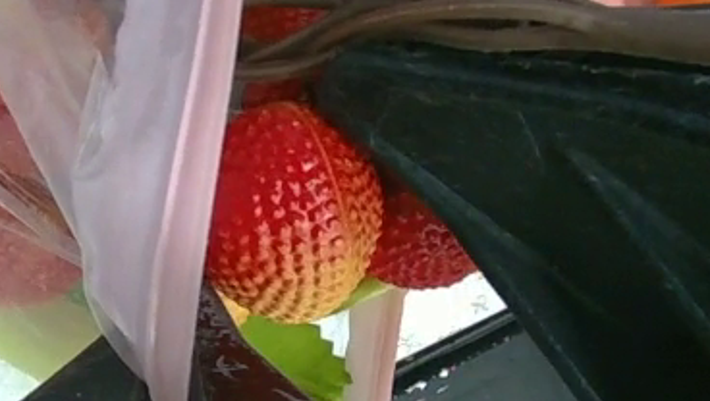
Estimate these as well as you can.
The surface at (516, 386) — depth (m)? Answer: About 0.468 metres.
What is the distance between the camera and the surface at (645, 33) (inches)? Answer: About 4.3 inches from the camera.
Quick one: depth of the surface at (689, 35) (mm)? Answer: Looks like 108 millimetres.
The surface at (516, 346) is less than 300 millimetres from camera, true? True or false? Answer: False
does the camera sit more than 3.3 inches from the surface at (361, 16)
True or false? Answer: True
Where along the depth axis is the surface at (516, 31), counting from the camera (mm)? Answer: The camera is 117 millimetres from the surface at (516, 31).
